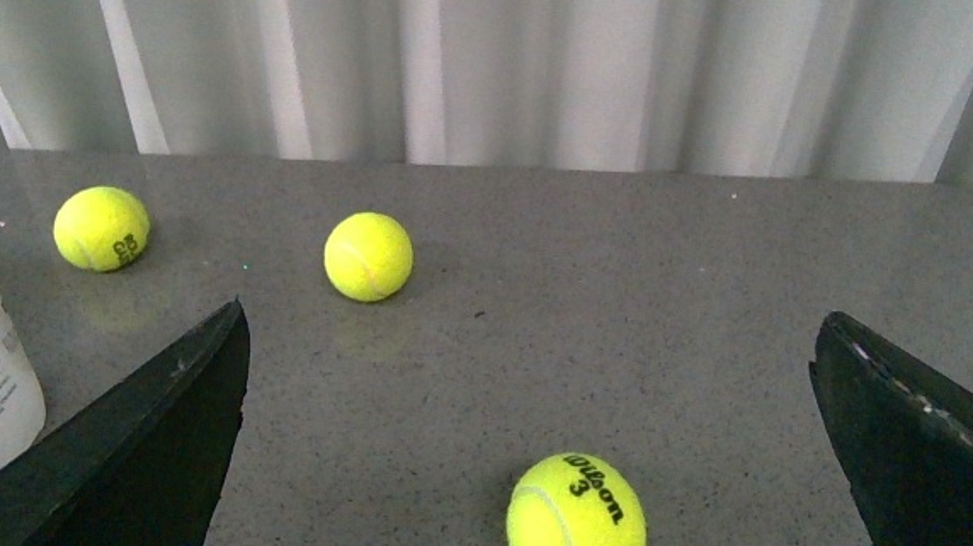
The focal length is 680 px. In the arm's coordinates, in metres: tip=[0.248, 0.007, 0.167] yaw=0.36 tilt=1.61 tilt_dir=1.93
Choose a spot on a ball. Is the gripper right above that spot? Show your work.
Ball: pixel (575, 514)
Where the gripper would land: below the picture
Error right in the picture: about 0.036 m
Error up in the picture: about 0.120 m
Picture right, in the arm's axes = (cos(yaw), sin(yaw)) = (cos(0.36), sin(0.36)) = (0.936, 0.352)
Picture up, in the arm's axes = (-sin(yaw), cos(yaw)) = (-0.352, 0.936)
Move = error right * picture right + error up * picture up = 0.036 * (0.936, 0.352) + 0.120 * (-0.352, 0.936) = (-0.009, 0.125) m
New position = tip + move = (0.248, 0.007) + (-0.009, 0.125) = (0.239, 0.132) m
Distance to move = sqrt((-0.009)^2 + 0.125^2) = 0.125 m
Lined up (within 0.02 m)? 0.125 >= 0.02, so no
